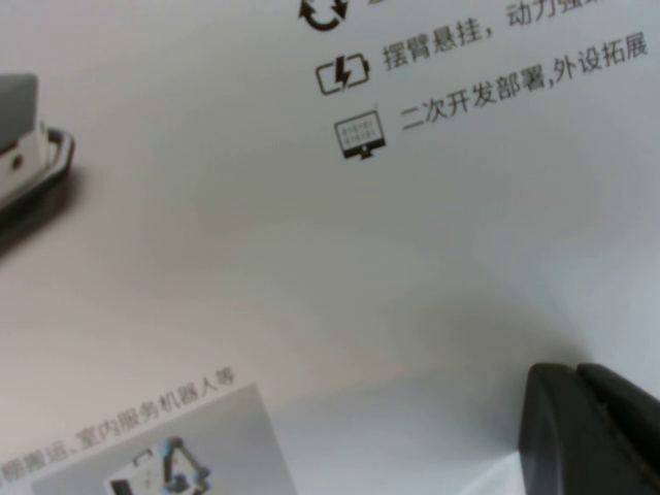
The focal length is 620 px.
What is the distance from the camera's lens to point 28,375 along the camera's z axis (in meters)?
0.104

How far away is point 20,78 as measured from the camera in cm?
9.8

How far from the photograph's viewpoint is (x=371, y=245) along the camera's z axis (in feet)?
0.356

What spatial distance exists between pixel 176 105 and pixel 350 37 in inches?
1.20

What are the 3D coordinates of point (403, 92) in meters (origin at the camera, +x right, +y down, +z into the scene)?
(0.013, -0.028, 0.107)

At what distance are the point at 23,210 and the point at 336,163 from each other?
2.00 inches

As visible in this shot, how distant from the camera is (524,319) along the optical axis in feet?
0.372

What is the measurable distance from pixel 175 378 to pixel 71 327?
19 millimetres

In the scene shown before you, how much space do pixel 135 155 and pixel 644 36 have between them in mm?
90

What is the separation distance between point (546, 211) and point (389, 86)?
36 mm

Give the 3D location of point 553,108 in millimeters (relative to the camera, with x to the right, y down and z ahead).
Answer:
(40, -26, 110)

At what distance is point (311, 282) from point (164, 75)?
4.1 centimetres

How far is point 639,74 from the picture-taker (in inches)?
4.39

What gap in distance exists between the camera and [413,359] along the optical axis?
0.112 m

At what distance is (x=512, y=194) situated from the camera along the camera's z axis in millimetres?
111

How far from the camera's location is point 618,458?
7.9 cm

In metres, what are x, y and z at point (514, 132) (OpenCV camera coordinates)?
(0.033, -0.022, 0.110)

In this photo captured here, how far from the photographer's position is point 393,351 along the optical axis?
111mm
